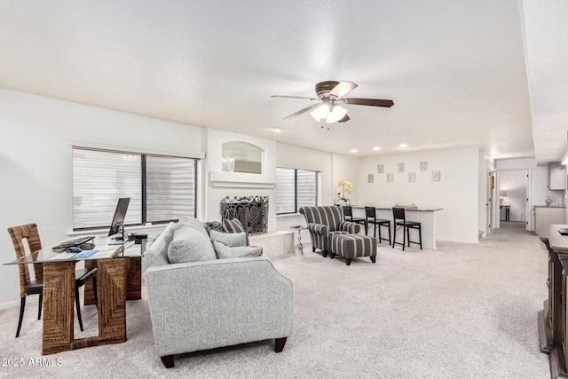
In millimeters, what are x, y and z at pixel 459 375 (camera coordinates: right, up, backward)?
(1178, -1252, -1877)

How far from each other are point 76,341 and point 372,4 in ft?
10.7

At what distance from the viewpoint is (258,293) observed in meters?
2.06

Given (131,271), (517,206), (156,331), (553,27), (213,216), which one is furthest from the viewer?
(517,206)

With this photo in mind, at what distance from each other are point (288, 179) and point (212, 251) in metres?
4.55

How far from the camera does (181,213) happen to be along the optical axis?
185 inches

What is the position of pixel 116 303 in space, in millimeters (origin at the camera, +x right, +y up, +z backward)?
(-1390, -944, -2320)

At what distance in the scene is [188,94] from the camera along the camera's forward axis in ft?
10.5

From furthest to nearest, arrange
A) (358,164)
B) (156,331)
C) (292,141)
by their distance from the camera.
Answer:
(358,164) → (292,141) → (156,331)

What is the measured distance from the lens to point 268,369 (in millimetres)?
1941

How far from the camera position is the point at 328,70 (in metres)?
2.51

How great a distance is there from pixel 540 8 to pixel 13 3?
2809 millimetres

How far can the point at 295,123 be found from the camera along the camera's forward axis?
450 centimetres

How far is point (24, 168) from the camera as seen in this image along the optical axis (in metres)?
3.18

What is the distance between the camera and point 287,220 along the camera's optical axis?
6504mm

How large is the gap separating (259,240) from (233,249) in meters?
2.75

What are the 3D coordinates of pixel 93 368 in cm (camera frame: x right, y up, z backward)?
(-135, -127, -198)

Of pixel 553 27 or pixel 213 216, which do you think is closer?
pixel 553 27

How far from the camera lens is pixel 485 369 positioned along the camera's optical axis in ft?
6.37

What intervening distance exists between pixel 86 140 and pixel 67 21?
2.14 meters

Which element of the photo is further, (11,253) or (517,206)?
(517,206)

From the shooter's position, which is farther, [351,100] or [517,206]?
[517,206]

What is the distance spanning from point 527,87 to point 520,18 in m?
1.56
